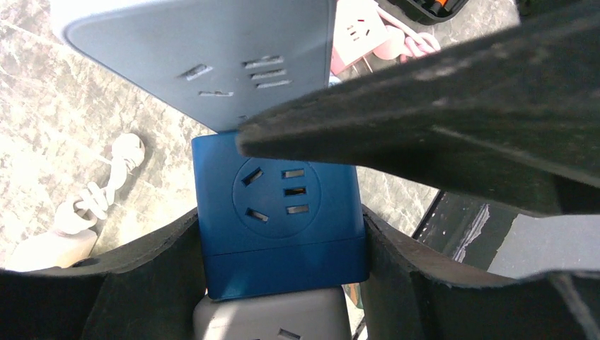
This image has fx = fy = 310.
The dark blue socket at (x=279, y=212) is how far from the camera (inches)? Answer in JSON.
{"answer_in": 4.2}
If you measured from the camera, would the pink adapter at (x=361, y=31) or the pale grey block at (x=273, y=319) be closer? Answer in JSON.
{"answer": "pale grey block"}
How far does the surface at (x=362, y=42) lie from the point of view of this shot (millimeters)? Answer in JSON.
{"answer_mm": 313}
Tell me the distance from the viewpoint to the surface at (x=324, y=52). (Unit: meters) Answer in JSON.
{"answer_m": 0.064}
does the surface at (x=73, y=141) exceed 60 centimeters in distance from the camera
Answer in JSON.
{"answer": false}
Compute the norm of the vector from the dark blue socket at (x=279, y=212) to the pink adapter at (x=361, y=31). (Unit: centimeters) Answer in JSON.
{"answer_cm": 26.9}
